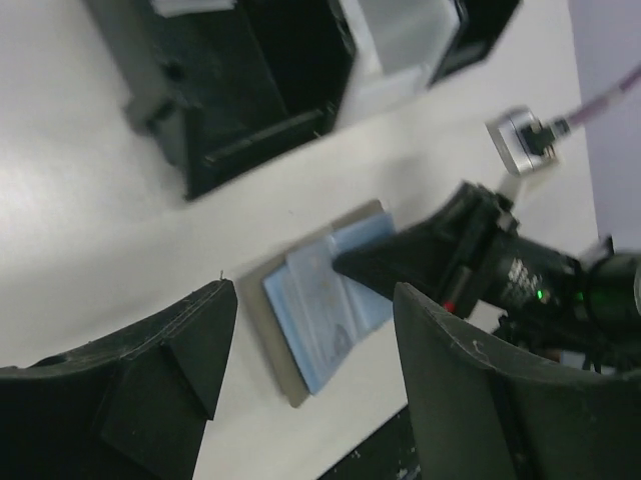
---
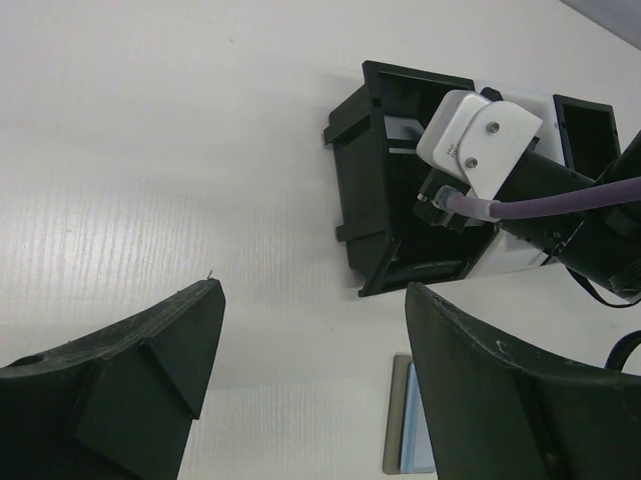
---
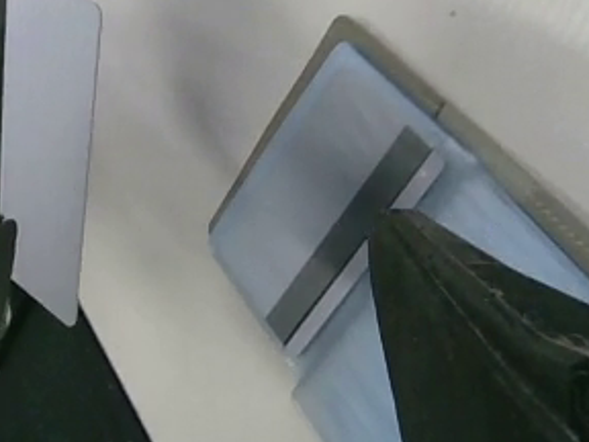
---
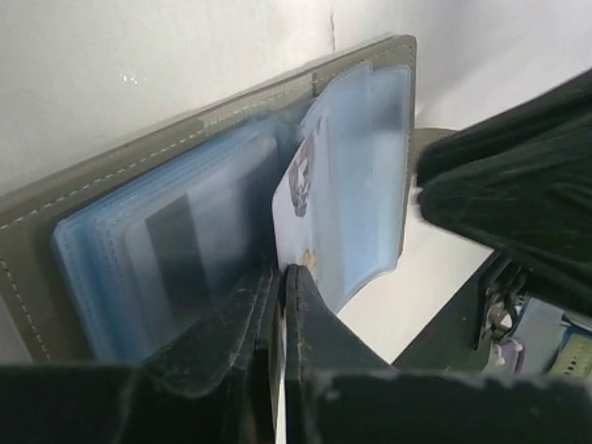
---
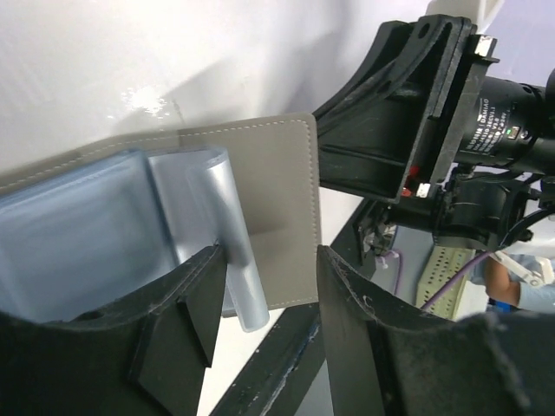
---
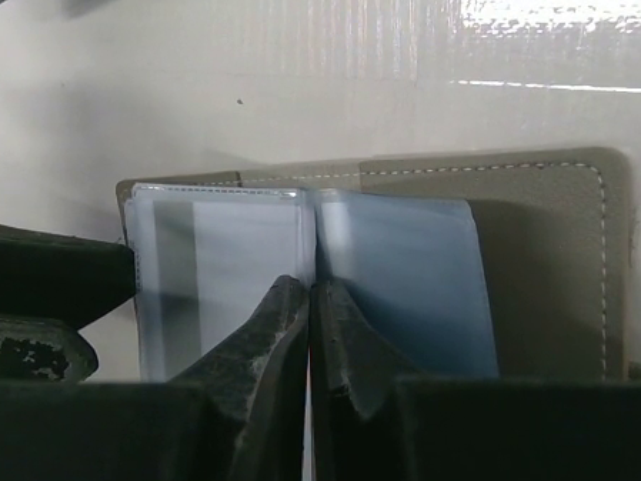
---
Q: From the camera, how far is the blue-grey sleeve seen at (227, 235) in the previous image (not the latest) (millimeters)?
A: 140mm
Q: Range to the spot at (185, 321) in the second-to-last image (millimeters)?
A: 87mm
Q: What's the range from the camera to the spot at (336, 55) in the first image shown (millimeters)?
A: 228mm
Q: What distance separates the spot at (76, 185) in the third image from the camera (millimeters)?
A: 188mm
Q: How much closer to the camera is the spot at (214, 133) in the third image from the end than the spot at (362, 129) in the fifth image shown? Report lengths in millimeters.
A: 59mm
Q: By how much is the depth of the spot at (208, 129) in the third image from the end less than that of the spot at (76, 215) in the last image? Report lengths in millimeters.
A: 108mm
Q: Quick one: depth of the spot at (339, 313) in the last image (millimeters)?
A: 113mm
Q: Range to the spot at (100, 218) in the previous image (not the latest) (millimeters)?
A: 135mm
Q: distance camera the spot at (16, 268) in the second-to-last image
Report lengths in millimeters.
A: 118mm
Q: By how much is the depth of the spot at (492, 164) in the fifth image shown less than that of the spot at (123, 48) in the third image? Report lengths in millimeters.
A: 177mm
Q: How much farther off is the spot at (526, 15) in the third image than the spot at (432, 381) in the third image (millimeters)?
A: 126mm
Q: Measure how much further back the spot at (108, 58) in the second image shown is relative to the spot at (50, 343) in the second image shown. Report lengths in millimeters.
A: 37mm
